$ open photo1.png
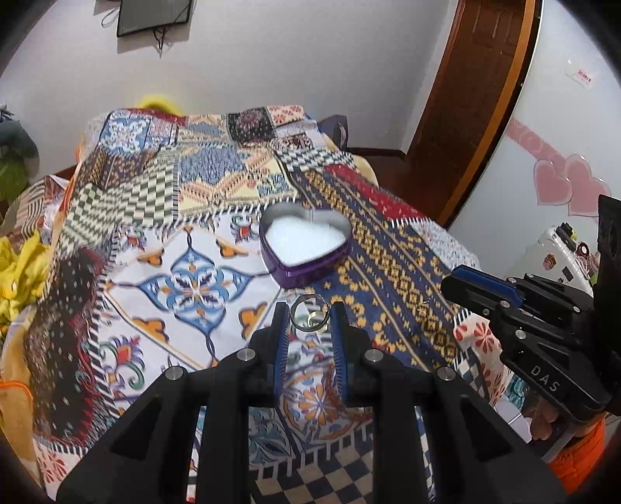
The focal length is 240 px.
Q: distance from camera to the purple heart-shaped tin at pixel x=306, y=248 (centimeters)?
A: 23.8
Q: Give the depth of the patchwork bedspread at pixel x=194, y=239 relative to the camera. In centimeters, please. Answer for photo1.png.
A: 25.3
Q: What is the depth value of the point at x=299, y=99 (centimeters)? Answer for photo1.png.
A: 133.3
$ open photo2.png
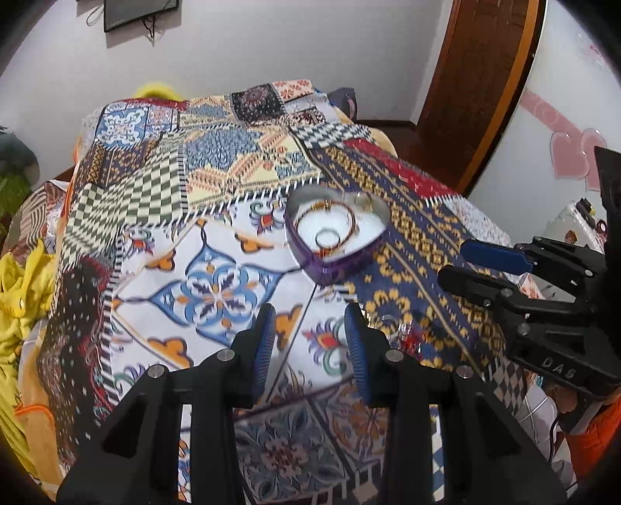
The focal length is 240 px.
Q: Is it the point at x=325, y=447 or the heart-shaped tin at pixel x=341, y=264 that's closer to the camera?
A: point at x=325, y=447
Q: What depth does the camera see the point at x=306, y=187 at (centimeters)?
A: 23.6
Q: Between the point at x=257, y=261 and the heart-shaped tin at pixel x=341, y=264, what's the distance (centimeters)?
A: 7.9
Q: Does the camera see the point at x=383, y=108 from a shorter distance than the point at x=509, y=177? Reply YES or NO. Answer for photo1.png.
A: NO.
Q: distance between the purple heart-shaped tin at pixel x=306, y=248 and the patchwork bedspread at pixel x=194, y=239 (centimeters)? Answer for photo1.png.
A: 13.2
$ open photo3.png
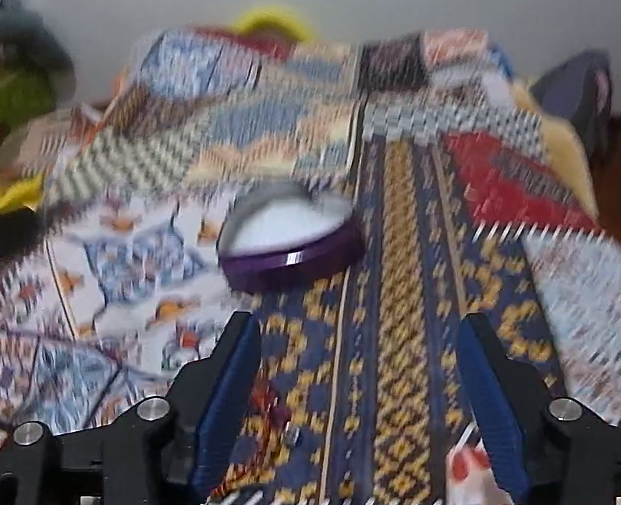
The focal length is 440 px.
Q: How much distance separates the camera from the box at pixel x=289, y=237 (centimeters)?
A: 30.4
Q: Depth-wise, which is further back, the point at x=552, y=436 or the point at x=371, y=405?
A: point at x=371, y=405
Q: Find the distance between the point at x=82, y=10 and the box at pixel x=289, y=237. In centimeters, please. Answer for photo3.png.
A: 172.9
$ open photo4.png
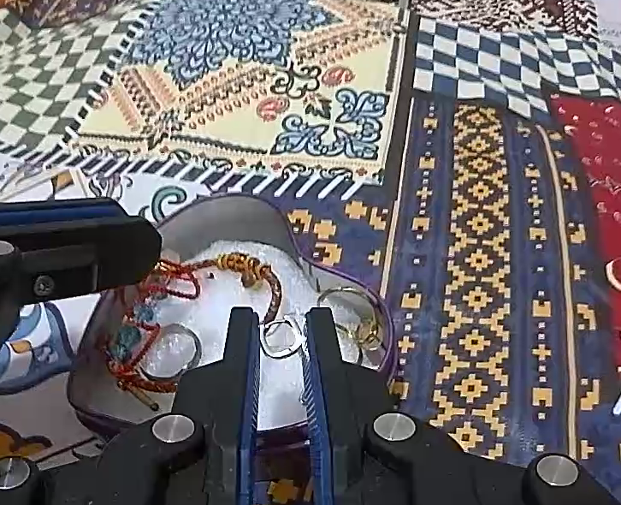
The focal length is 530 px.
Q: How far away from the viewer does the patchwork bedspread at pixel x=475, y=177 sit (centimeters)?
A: 22.5
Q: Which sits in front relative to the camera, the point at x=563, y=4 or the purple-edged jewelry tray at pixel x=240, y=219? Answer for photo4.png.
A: purple-edged jewelry tray at pixel x=240, y=219
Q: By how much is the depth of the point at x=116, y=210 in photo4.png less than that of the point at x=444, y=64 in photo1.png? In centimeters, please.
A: 115.8
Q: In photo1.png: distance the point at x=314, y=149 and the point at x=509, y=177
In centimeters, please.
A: 95.3
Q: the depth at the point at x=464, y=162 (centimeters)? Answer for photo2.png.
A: 151.2
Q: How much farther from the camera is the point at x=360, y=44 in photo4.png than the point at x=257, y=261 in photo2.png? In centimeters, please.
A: 6.4
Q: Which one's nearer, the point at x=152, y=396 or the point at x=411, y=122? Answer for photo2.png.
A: point at x=152, y=396
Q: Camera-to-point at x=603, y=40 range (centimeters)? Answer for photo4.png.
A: 45.4
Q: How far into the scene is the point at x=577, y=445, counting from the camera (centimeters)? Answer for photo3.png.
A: 6.1
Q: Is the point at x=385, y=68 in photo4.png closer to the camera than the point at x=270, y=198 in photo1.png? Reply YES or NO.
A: YES.
